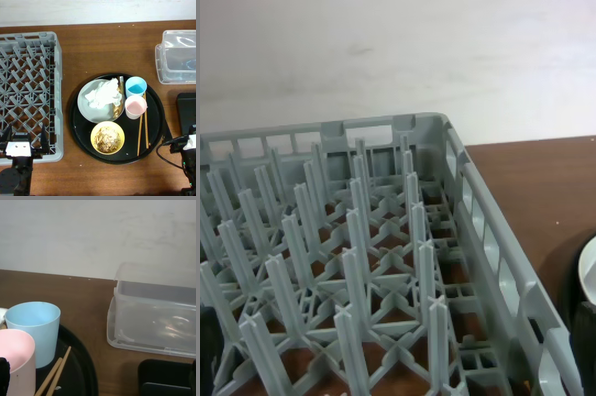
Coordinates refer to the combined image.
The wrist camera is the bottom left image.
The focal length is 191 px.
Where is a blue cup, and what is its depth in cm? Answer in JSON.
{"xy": [33, 331], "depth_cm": 25.3}
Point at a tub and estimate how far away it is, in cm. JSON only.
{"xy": [193, 316], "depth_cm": 29.9}
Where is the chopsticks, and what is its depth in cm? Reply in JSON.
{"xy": [57, 376], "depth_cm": 28.6}
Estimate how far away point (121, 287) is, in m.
0.375
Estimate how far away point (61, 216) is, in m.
0.559
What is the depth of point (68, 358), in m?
0.318
